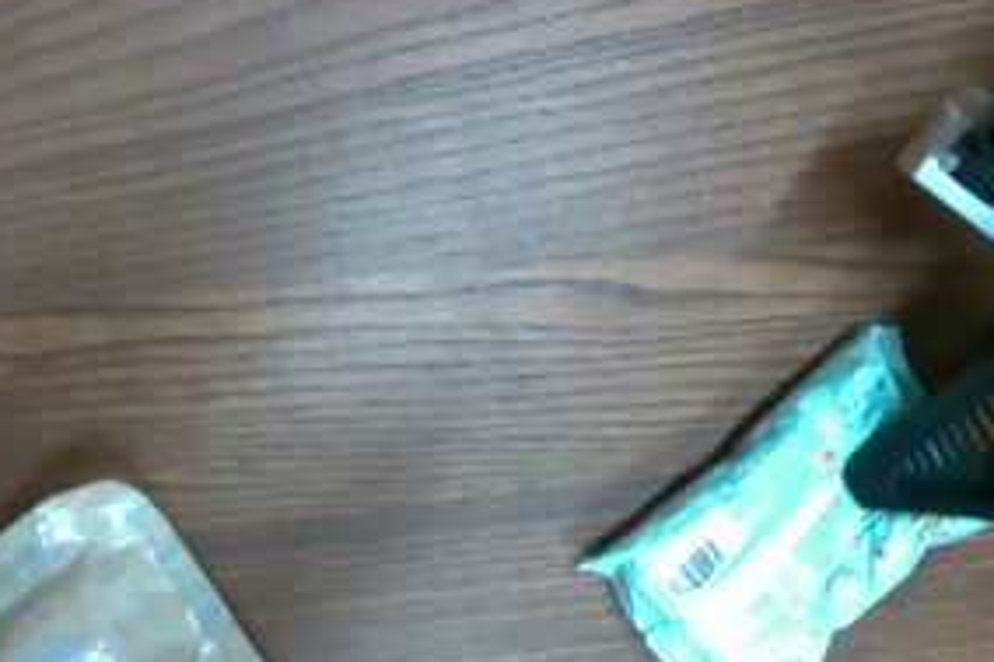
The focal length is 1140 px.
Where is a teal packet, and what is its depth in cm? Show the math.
Location: (754, 565)
Endpoints: (736, 447), (871, 608)
Apparent size = sqrt((871 - 736)^2 + (608 - 447)^2) = 210 px
Physical size: about 7.1 cm
Distance from the camera = focal length * physical size / apparent size = 1140 * 7.1 / 210 = 38.5 cm
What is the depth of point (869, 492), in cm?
36.5
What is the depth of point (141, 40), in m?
0.343
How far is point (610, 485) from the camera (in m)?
0.377
